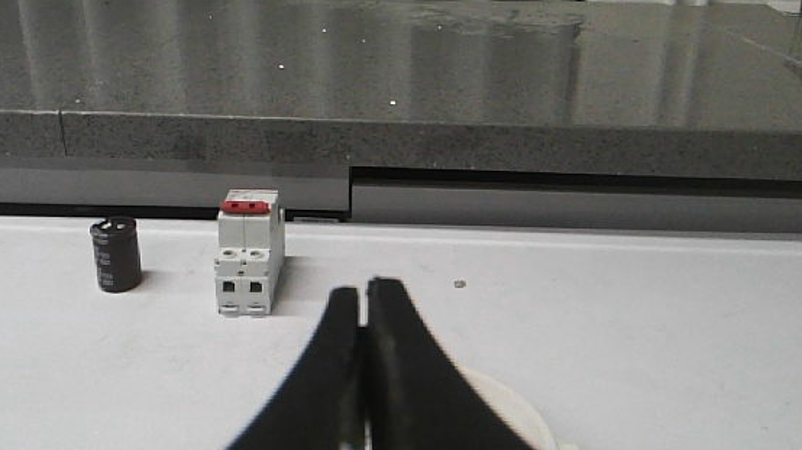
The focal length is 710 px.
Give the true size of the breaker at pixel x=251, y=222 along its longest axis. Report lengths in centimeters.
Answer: About 8.3 cm, I think.
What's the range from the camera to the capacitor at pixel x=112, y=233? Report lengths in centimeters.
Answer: Its depth is about 48.3 cm.
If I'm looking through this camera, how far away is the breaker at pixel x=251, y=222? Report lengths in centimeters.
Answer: It's 46.6 cm away.
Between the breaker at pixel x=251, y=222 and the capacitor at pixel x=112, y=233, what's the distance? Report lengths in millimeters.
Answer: It's about 98 mm.
